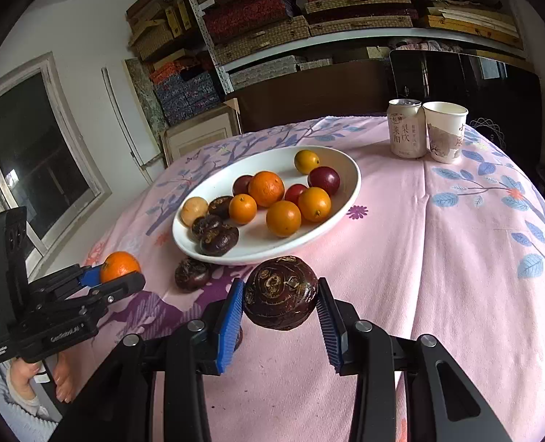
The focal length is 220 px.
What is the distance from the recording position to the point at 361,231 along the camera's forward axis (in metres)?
0.22

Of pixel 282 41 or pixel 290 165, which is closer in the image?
pixel 290 165

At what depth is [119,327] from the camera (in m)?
0.21

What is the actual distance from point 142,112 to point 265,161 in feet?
4.75

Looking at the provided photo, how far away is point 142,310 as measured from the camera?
0.748ft

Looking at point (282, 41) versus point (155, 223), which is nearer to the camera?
point (155, 223)

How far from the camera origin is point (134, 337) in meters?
0.07

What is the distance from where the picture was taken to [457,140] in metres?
0.22

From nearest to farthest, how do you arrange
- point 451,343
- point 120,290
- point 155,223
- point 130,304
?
point 451,343
point 120,290
point 130,304
point 155,223

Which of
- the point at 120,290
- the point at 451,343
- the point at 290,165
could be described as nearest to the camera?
the point at 451,343

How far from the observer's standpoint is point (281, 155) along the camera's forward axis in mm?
378

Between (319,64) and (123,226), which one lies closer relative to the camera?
(123,226)

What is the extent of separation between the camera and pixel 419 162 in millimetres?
281

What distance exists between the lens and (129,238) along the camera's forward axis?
1.253ft

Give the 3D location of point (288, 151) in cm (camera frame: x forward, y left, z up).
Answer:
(37.5, -2.6, 12.2)

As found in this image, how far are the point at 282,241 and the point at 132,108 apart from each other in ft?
5.22

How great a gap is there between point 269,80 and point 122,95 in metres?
1.01

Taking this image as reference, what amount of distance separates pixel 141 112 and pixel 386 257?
1.71 m

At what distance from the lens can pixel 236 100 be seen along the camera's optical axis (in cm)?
113.8

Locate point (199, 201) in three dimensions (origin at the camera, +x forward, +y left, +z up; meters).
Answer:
(0.292, 0.099, 0.027)

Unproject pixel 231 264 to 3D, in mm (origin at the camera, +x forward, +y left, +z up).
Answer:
(211, 40, -42)

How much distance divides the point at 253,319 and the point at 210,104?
4.940 feet

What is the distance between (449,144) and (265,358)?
349 millimetres
